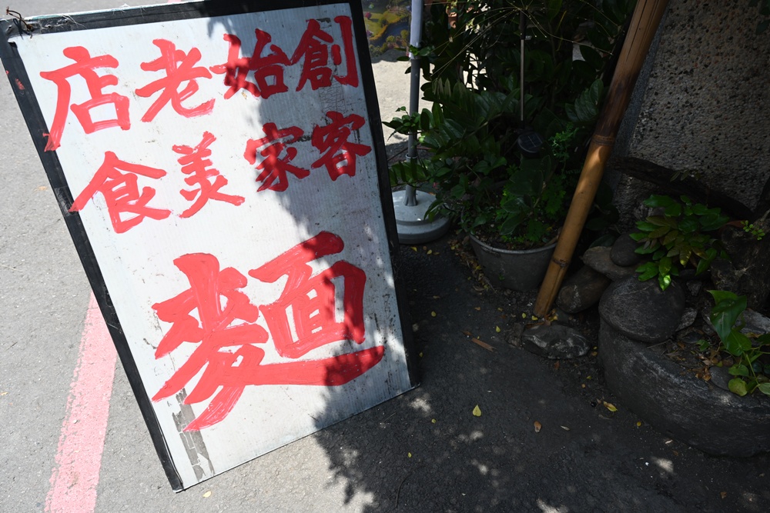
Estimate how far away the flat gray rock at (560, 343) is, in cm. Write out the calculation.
Opposite edges: (522, 333), (589, 350)
Real size ≈ 20.3 cm
Size in pixels = sqrt((589 - 522)^2 + (350 - 333)^2) = 69 px
Focal length ≈ 510 px
Depth = focal length * real size / size in pixels = 510 * 20.3 / 69 = 150.0 cm
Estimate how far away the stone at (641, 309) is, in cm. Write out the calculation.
Opposite edges: (598, 307), (684, 307)
Real size ≈ 21.2 cm
Size in pixels = 684 - 598 = 86 px
Depth = focal length * real size / size in pixels = 510 * 21.2 / 86 = 125.7 cm
